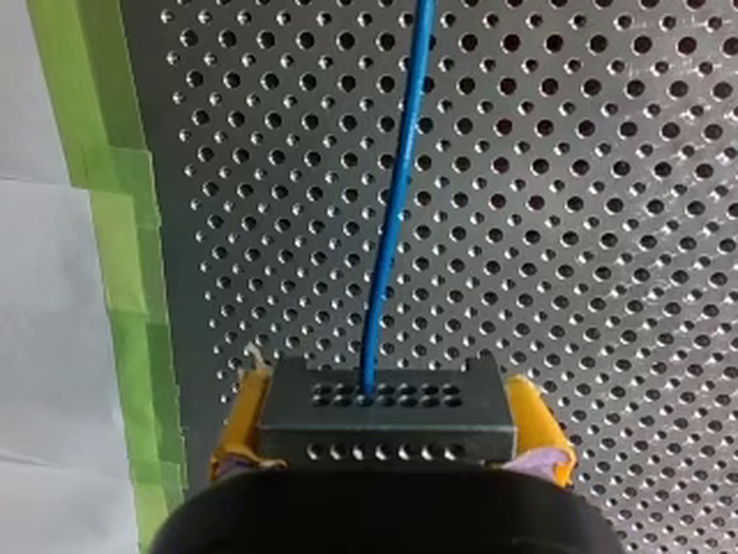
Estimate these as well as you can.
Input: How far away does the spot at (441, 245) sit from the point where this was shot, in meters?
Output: around 0.396 m
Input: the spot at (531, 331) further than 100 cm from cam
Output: nope
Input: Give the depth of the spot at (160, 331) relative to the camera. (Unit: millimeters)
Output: around 449 mm
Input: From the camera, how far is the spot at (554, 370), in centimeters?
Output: around 42.0 cm
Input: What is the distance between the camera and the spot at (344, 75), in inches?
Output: around 13.9 in
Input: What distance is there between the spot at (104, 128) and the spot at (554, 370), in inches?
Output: around 11.6 in
